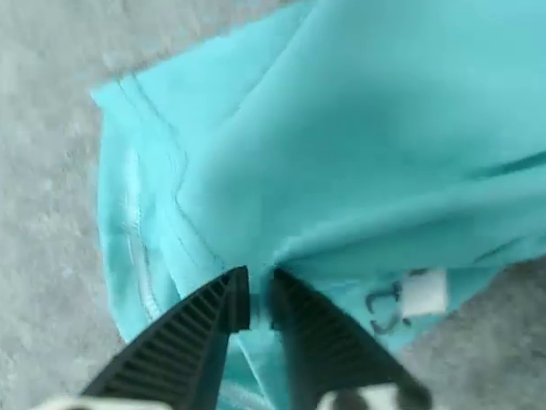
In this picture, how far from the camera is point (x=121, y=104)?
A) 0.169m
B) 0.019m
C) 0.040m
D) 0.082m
A)

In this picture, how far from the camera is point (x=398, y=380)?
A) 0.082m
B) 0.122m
A)

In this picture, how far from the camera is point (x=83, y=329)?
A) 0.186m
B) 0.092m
A)

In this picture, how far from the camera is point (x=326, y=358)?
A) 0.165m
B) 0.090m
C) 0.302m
B)

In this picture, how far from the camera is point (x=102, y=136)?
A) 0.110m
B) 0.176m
B)

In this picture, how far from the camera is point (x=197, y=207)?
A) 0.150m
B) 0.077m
A)

